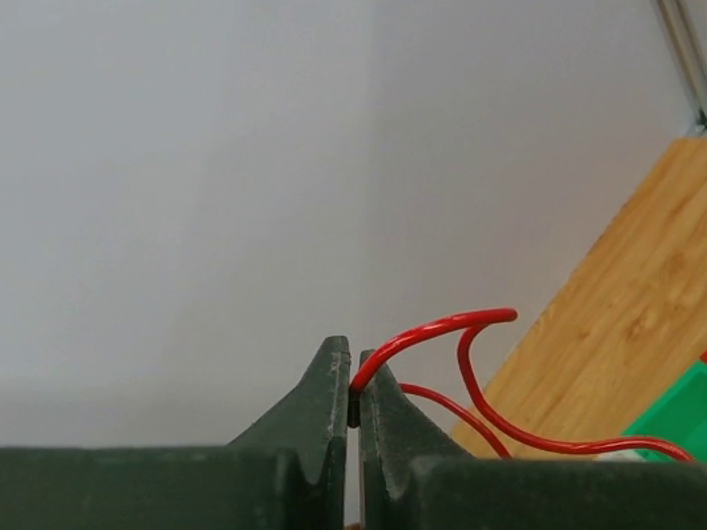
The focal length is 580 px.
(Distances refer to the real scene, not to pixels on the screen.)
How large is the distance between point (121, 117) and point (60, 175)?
0.257ft

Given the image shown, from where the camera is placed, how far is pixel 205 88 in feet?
1.926

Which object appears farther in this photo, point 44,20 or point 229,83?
point 229,83

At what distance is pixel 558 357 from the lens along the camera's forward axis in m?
0.819

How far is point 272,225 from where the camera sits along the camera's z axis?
2.138 feet

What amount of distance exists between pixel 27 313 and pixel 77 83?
22.1 centimetres

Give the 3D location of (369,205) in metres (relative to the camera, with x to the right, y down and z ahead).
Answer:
(0.019, -0.072, 0.708)

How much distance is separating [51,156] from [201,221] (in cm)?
15.2

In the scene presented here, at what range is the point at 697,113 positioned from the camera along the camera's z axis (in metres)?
0.975

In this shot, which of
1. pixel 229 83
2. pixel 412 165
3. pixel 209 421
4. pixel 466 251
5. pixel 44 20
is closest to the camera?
pixel 44 20

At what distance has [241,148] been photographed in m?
0.618

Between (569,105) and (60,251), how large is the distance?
27.22 inches

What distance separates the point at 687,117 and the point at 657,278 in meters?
0.345

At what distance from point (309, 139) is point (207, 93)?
12.2 cm

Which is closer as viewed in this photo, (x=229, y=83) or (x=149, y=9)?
(x=149, y=9)

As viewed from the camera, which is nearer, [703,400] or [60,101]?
[60,101]

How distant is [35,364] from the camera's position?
1.832 feet

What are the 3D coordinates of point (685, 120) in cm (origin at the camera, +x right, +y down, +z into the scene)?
(56.0, -24.4, 96.9)

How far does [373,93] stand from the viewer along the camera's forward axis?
67.9 centimetres

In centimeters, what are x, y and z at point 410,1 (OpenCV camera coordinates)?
(6.7, -30.6, 67.8)

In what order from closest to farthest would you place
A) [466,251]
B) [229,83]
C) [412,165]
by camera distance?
[229,83] < [412,165] < [466,251]

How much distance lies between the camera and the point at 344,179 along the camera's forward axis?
684 millimetres

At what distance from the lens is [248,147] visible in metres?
0.621
